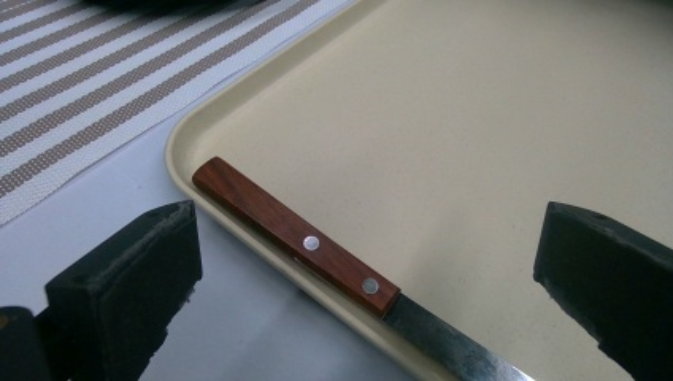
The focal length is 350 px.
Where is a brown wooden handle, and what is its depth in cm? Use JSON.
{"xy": [221, 181], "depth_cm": 14.7}
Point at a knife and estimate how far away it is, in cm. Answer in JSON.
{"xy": [470, 361], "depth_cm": 11.7}
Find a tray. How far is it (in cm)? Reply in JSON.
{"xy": [445, 115], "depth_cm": 19.3}
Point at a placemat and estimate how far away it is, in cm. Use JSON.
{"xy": [105, 67], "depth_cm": 20.2}
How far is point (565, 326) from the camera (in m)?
0.131
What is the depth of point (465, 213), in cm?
15.8
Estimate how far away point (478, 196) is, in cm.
16.3
